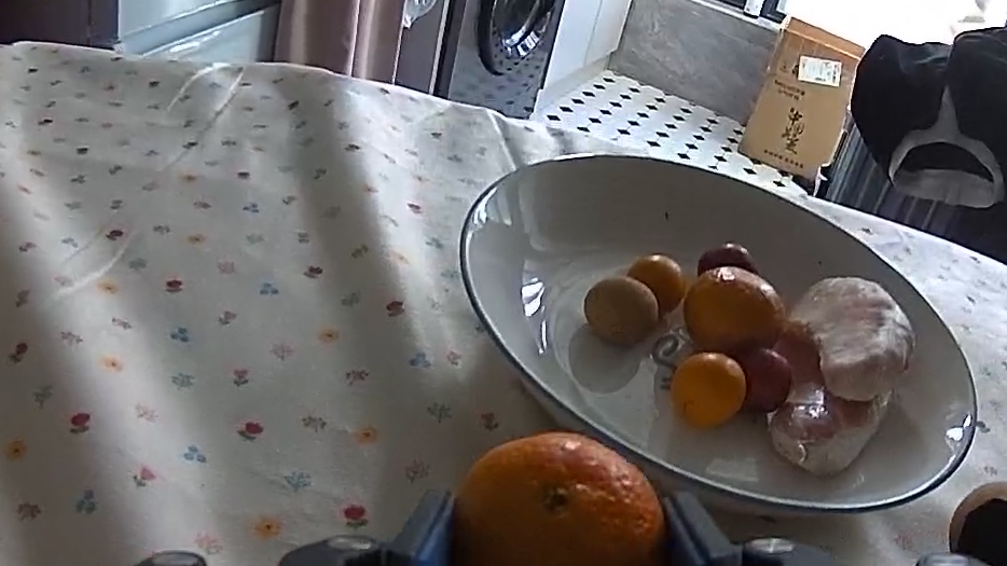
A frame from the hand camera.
**Question:** I'm curious, is the brown fruit @ (621, 307) wider than 0.04 m?
**Answer:** no

**Question:** As the camera sees it, how much left or right, up or down, and forward or back does the white plate @ (510, 225) need to travel to get to the brown fruit @ (621, 307)? (Unit: meters) Use signs: + is right and up and forward.
**Answer:** [+0.041, -0.031, -0.011]

